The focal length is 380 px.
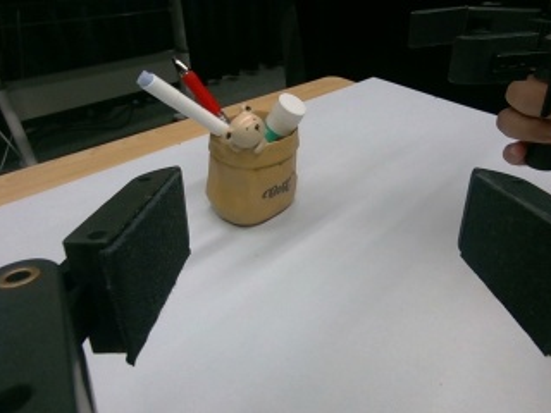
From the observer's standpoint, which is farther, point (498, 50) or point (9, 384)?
point (498, 50)

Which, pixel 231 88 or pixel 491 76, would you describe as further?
pixel 231 88

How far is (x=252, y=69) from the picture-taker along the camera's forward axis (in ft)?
8.421

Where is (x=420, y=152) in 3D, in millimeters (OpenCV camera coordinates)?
(178, -66, 445)

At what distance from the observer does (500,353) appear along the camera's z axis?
23.1 centimetres

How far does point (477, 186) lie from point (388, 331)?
175mm

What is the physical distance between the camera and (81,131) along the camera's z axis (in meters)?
1.927

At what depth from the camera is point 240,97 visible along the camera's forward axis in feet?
7.412

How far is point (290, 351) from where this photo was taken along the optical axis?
0.238 metres

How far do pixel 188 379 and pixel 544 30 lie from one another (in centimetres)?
29.5

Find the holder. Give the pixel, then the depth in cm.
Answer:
(252, 176), 30.6 cm

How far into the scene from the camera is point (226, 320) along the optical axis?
257 millimetres

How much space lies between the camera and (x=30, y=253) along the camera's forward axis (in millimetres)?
313

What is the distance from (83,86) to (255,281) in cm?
162.7

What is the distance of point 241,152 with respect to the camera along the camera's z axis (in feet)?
0.964

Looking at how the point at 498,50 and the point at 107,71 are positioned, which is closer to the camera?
the point at 498,50

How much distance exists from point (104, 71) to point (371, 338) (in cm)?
173.7

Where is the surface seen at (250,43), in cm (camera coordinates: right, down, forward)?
(-16.0, -106.8, 246.2)
